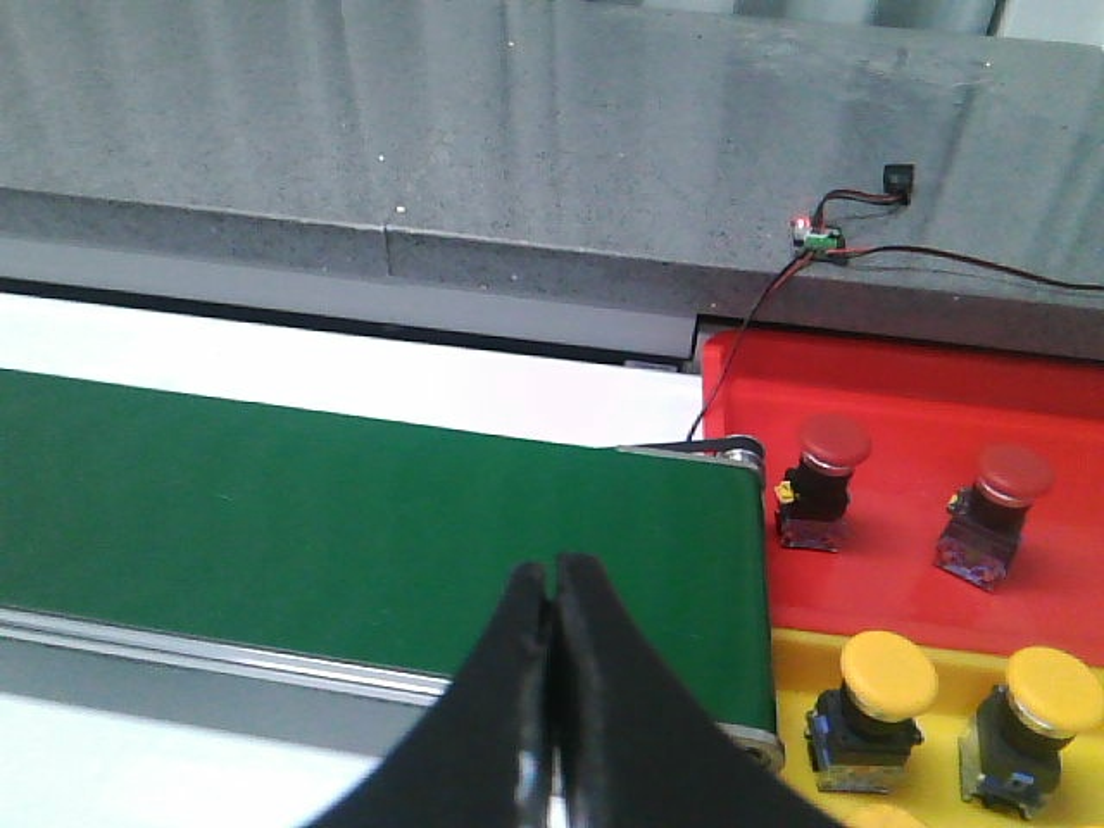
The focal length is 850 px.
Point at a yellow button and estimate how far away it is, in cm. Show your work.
Pixel: (890, 680)
Edges: (869, 631), (908, 717)
Apparent size = sqrt((908 - 869)^2 + (717 - 631)^2) = 94 px
Actual size ≈ 3.6 cm
Distance = focal length * actual size / apparent size = 850 * 3.6 / 94 = 32.6 cm
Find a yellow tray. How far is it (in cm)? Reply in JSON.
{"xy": [806, 656], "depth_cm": 41.0}
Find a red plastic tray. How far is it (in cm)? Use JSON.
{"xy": [934, 406], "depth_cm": 59.5}
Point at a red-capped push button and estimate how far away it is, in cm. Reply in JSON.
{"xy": [1018, 475], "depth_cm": 43.2}
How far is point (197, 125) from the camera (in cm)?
69.7
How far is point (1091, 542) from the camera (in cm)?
50.0
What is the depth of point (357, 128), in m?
0.708
